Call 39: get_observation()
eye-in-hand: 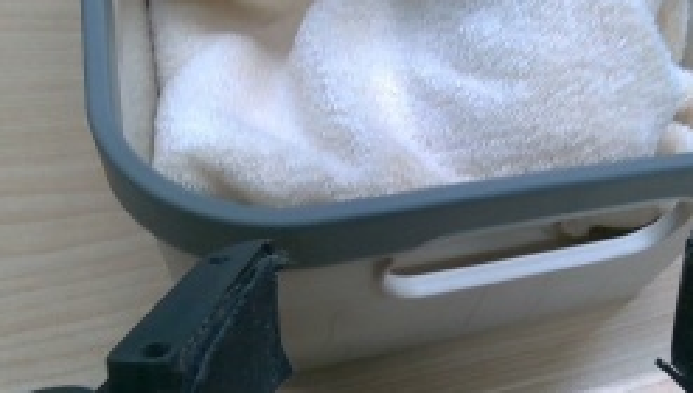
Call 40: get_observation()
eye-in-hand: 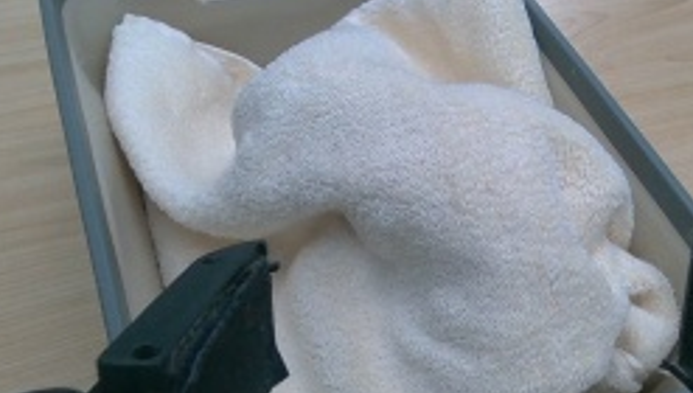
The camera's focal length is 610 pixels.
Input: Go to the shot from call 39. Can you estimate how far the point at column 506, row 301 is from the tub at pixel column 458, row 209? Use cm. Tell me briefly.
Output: Best guess: 6.6 cm.
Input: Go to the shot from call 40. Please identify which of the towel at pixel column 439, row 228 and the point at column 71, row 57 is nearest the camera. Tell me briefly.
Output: It looks like the towel at pixel column 439, row 228 is nearer.
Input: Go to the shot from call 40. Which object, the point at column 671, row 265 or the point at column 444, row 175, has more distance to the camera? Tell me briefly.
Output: The point at column 671, row 265 is further away.
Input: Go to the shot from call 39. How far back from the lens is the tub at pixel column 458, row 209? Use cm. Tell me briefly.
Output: Roughly 12.3 cm from the viewpoint.
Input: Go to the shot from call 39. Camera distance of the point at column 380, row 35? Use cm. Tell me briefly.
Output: About 18.2 cm from the camera.
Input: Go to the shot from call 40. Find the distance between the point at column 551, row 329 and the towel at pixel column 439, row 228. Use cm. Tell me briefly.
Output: Around 4.6 cm, point to point.
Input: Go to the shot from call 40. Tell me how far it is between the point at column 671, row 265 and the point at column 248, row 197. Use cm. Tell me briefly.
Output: Close to 15.4 cm.
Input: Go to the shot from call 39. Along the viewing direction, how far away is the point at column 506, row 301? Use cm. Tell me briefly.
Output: 17.7 cm or so.
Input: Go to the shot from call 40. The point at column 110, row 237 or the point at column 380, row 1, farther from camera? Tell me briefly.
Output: The point at column 380, row 1 is deeper.
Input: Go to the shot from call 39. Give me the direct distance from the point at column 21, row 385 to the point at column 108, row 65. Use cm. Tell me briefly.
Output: Estimated: 10.1 cm.
